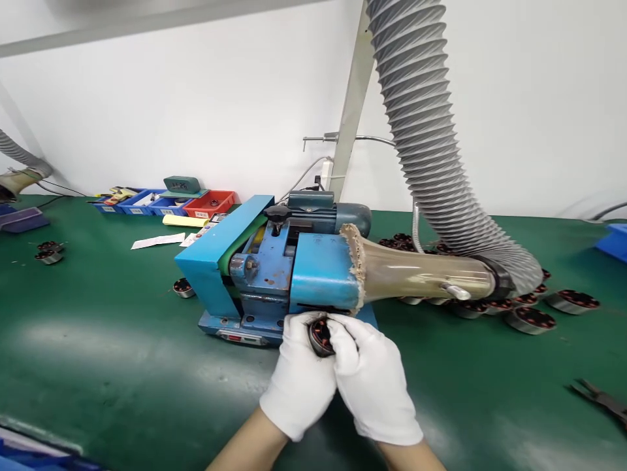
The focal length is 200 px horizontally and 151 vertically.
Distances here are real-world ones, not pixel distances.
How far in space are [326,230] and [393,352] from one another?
0.945 ft

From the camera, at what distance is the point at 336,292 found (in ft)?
0.778

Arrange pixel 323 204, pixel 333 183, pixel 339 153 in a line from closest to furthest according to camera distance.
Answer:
pixel 323 204, pixel 339 153, pixel 333 183

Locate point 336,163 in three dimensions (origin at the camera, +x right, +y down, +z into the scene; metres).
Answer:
(0.061, -0.270, 0.606)

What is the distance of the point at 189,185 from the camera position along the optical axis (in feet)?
2.274

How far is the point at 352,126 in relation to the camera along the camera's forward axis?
0.525 m

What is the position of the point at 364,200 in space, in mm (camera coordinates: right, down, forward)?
(169, -163, 786)

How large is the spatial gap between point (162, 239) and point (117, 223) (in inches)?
14.56

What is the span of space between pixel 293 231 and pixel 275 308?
0.622ft

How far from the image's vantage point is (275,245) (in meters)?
0.305

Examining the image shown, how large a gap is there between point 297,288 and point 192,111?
82.0 cm

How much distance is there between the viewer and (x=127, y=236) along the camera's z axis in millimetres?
649

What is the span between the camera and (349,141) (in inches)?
21.79

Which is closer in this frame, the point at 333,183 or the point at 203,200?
the point at 333,183

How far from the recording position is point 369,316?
360mm

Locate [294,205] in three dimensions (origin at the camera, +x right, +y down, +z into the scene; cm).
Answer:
(-4.3, -8.5, 44.1)

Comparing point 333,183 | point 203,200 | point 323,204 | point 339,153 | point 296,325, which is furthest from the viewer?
point 203,200

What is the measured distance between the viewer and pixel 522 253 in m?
0.349

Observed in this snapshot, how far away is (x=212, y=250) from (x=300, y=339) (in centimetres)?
15.9

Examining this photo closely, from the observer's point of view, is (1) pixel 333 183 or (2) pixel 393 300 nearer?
(2) pixel 393 300

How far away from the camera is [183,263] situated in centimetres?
20.0

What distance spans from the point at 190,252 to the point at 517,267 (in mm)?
402

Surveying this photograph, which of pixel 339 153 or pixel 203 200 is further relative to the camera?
pixel 203 200
